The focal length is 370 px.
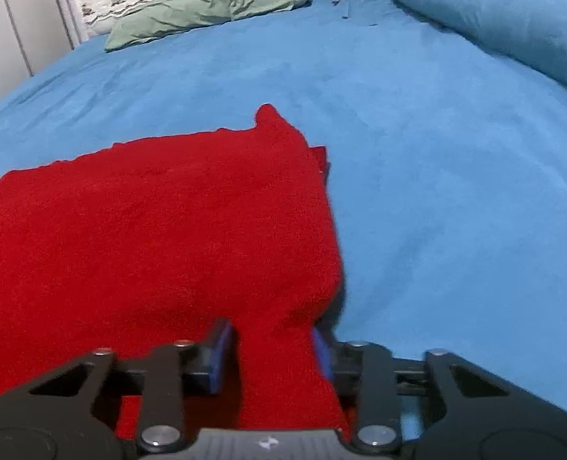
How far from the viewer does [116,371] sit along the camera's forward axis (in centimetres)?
8.0

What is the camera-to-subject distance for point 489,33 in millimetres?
369

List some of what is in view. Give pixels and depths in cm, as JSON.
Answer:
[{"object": "rolled blue duvet", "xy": [533, 23], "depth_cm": 26.0}]

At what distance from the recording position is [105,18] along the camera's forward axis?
1179mm

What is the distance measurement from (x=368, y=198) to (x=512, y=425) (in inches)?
6.10

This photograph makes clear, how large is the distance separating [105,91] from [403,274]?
1.807ft

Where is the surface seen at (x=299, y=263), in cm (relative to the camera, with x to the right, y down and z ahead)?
(0.6, 1.3, 14.9)

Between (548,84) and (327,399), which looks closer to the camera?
(327,399)

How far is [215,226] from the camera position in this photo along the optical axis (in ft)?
0.57

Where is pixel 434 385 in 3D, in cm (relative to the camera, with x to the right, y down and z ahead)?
(3.6, 3.6, 7.5)

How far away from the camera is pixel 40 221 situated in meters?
0.20

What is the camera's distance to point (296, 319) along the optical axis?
0.429 ft

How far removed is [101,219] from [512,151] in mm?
272

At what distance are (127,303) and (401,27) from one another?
661mm

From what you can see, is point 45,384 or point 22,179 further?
point 22,179

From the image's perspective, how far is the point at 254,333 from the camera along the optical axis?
12.8 centimetres

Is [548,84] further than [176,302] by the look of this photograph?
Yes

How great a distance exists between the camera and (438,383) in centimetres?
7.4
